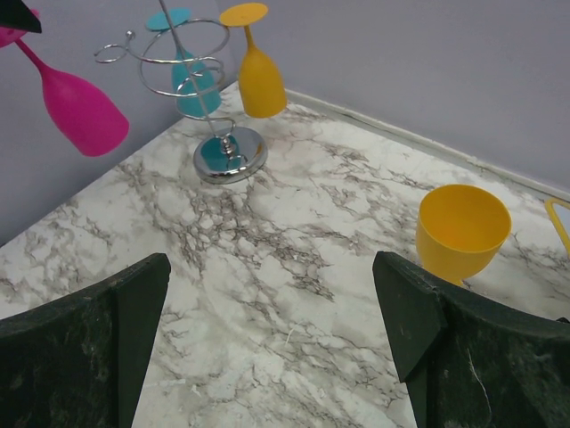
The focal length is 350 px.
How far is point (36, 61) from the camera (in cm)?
39.0
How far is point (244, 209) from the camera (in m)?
0.608
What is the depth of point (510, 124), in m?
0.533
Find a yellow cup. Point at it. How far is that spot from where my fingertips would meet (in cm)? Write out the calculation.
Where the fingertips would meet: at (270, 258), depth ≈ 14.9 cm
Yellow cup: at (464, 223), depth ≈ 38.1 cm
Forward = object depth − fingertip depth = 38.1 − 14.9 = 23.2 cm
Right of the fingertips ≈ 20.1 cm
Down from the fingertips ≈ -1.0 cm
Straight-line distance = √(forward² + right² + down²) = √(23.2² + 20.1² + (-1.0)²) = 30.7 cm
